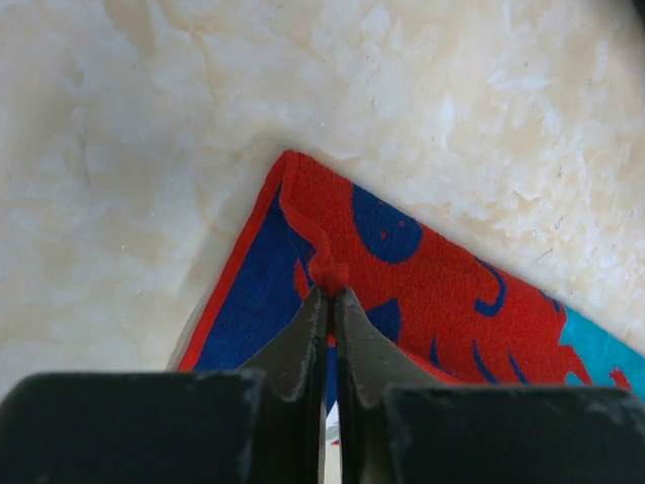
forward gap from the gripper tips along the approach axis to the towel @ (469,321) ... 6.2 centimetres
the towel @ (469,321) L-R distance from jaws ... Right: 8.9 centimetres
